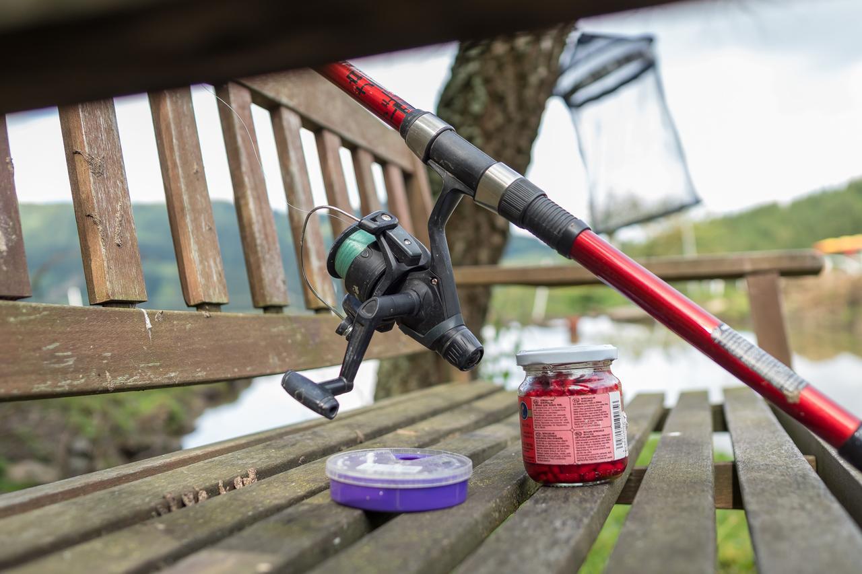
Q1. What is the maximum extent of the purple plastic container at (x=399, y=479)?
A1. around 8.1 cm

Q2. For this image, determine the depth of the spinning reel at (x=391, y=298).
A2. around 68.8 cm

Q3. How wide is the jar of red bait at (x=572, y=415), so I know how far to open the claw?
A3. around 6.2 cm

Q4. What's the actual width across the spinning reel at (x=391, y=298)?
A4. around 11.7 cm

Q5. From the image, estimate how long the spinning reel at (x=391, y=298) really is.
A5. around 16.8 cm

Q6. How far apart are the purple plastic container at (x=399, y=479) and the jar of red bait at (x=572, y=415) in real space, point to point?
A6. around 11.9 cm

